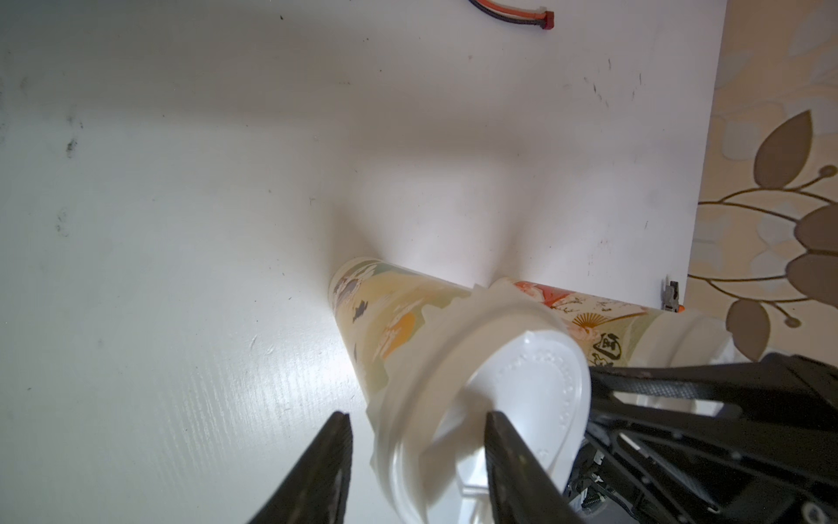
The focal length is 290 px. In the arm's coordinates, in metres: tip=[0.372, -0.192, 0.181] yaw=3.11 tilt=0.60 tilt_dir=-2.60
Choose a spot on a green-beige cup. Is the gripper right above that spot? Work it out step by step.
Green-beige cup: pixel (602, 326)
Where the gripper would land: (419, 427)
Offset right in the picture: about 0.171 m
Offset up in the picture: about -0.012 m, ignoring height (the point only appears above the landing spot because of the viewpoint)
Picture right, in the arm's axes = (cos(yaw), sin(yaw)) = (cos(3.11), sin(3.11)) = (-1.000, 0.032)
Picture up, in the arm's axes = (-sin(yaw), cos(yaw)) = (-0.032, -1.000)
Move = offset right * picture right + offset up * picture up = 0.171 * (-1.000, 0.032) + (-0.012) * (-0.032, -1.000) = (-0.171, 0.017) m
Target = tip + move = (0.372, -0.192) + (-0.171, 0.017) = (0.201, -0.175) m
Length of the move = sqrt((-0.171)^2 + 0.017^2) = 0.172 m
Lined up (within 0.02 m)? 0.172 >= 0.02, so no
